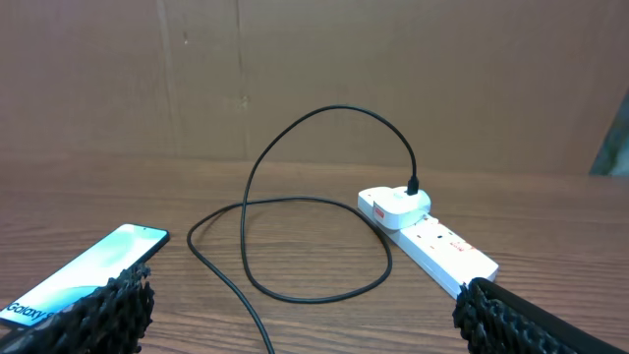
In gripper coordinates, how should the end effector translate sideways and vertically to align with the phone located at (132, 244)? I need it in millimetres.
Left: 221 mm, down: 166 mm
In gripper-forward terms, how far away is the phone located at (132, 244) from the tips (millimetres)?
244 mm
